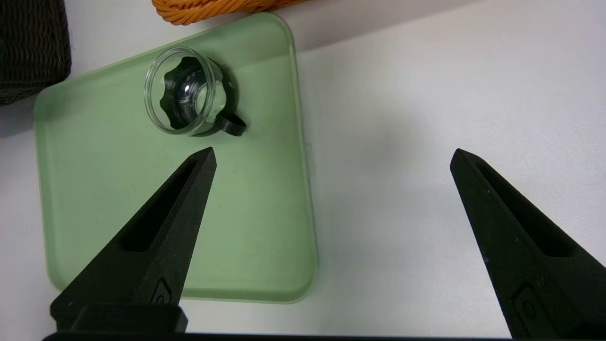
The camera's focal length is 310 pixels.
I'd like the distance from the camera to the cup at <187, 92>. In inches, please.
~12.3in

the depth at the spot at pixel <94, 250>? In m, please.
~0.383m

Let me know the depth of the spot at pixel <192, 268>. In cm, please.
~32.8cm

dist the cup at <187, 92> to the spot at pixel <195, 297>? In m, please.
~0.214m

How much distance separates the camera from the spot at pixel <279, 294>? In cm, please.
~29.0cm

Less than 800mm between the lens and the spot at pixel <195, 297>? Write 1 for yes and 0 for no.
1

